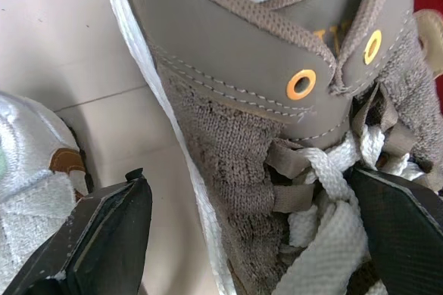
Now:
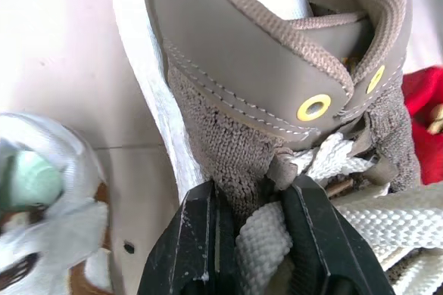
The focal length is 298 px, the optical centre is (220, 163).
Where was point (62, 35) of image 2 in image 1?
out of view
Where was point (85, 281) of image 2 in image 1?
hidden
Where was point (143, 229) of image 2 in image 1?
hidden
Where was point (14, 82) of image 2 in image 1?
out of view
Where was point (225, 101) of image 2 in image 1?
moved
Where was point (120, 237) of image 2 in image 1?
hidden
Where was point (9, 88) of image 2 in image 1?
out of view
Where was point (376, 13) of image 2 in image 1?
out of view
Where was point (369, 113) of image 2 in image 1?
moved
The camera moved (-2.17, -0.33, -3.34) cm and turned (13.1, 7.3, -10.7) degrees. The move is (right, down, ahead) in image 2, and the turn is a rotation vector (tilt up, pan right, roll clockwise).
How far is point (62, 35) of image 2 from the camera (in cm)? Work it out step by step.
Same point in image 1: out of view, so can't triangulate
Depth ~ 18.1 cm
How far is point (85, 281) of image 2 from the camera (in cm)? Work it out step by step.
Same point in image 1: hidden, so can't triangulate
Depth ~ 13.5 cm
